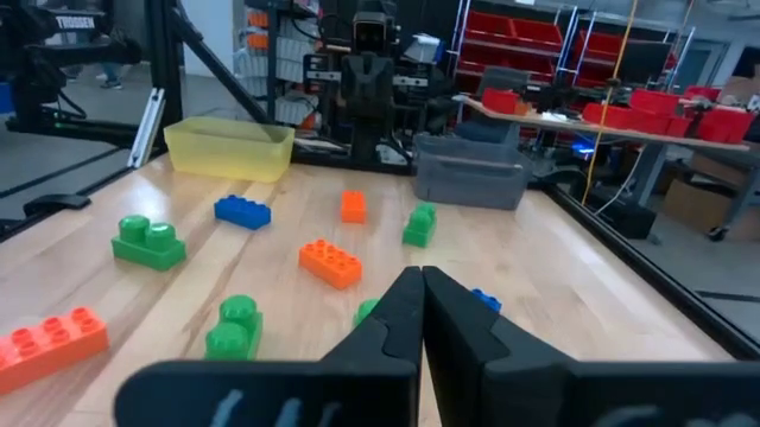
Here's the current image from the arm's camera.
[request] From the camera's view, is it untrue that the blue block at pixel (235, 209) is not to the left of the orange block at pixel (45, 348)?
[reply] no
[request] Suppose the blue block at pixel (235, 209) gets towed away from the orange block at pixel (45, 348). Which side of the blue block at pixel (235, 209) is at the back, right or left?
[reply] left
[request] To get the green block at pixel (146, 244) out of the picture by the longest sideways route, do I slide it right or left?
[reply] right
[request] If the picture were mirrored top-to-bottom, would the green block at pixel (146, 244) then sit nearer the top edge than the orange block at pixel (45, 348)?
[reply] no
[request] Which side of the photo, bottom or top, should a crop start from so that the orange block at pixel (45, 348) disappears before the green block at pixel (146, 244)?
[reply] bottom
